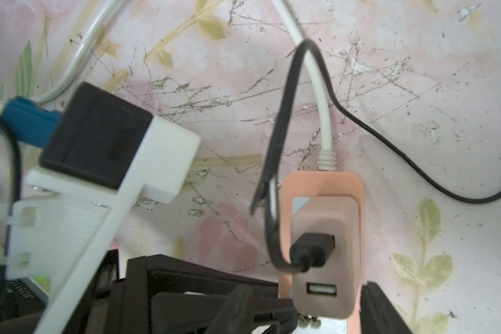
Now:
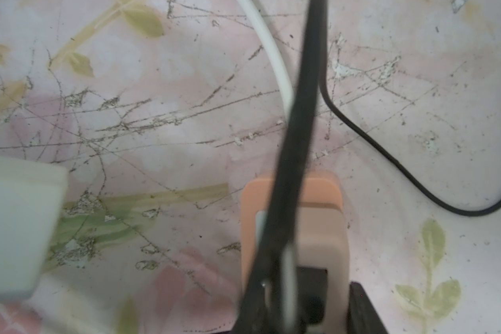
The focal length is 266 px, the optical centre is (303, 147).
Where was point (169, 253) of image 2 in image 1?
[212, 205]
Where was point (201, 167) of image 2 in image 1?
[242, 140]
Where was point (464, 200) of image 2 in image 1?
[460, 184]
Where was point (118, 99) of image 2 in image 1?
[188, 84]
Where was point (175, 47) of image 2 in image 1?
[232, 47]
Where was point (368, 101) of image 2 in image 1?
[379, 93]
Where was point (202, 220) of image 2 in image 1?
[239, 181]
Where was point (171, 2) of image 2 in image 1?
[232, 14]
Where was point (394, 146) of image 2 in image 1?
[399, 132]
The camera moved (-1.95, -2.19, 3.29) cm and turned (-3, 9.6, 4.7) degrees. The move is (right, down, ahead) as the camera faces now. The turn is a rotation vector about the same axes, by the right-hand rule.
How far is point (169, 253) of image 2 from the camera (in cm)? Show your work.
In image 1: (212, 205)
Lens distortion: small, but non-square pixels can throw off triangulation
Depth by eye ~ 16.4 cm
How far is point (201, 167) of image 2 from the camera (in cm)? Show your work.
In image 1: (242, 140)
Lens distortion: small
Corrected for the turn = (242, 140) rotated by (3, -9.6, -4.7) degrees = (192, 132)
Disparity in y = 132 - 167 = -35 px
Pixels from centre = 132 - 147 = -15 px
Depth = (focal length * move down - pixels from centre * move ahead) / disparity = (266 * (-2.19) - (-15) * 3.29) / (-35) = (-582.54 - (-49.35)) / (-35) = -533.19 / (-35) = 15.2 cm
